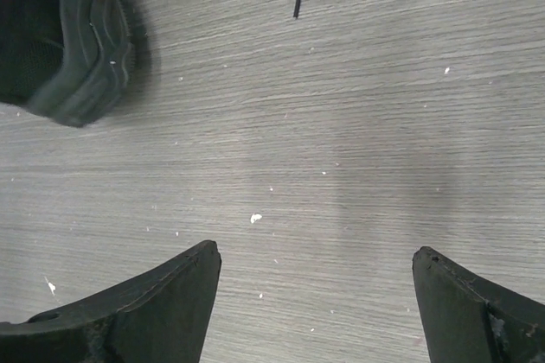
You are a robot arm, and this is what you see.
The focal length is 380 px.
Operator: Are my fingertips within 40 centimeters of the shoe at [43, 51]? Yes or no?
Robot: Yes.
